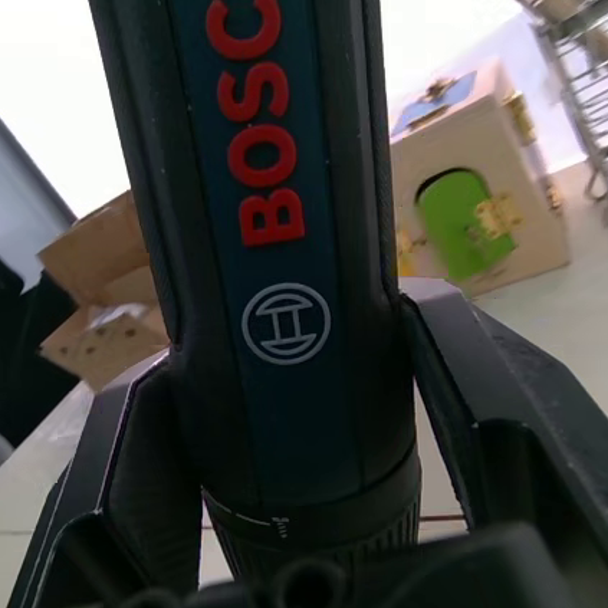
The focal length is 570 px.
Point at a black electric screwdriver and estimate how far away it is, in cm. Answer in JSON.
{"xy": [246, 81], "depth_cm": 6.1}
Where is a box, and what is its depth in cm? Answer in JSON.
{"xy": [105, 335], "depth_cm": 60.4}
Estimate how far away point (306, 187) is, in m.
0.065
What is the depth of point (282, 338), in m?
0.072
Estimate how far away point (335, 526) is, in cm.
8.6
